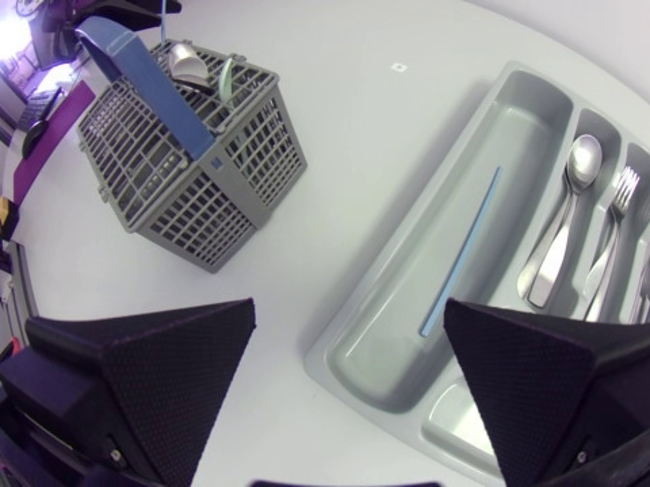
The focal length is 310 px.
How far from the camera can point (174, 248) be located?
0.695 feet

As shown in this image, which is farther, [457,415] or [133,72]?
[457,415]

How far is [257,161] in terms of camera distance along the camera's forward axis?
0.230m

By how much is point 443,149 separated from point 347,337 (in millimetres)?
201

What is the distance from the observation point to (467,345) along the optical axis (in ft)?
0.270

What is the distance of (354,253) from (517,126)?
0.229 m

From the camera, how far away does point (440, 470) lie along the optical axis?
0.185m

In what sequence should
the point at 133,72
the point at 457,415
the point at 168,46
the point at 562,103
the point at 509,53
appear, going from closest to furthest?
the point at 133,72
the point at 457,415
the point at 562,103
the point at 168,46
the point at 509,53

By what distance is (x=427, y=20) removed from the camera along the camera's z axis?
14.38 inches

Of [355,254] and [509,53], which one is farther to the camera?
[509,53]

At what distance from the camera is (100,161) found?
0.210 m

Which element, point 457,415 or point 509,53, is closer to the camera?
point 457,415

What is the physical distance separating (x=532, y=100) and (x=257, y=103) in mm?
284

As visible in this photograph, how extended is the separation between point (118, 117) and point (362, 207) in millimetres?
251

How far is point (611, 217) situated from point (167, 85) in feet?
1.266

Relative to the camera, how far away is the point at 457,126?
28.7 centimetres

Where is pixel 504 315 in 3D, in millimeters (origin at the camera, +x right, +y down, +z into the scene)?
(44, 19, 66)

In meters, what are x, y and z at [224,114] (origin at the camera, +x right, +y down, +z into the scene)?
(-0.072, -0.088, 0.192)

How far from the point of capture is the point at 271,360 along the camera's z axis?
0.800 ft

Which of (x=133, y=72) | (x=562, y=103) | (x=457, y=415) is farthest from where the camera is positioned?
(x=562, y=103)

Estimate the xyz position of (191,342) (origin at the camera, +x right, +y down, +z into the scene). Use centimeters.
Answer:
(-3.3, 2.4, 6.7)

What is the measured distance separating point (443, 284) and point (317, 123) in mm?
214

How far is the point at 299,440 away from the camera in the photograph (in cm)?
21.6
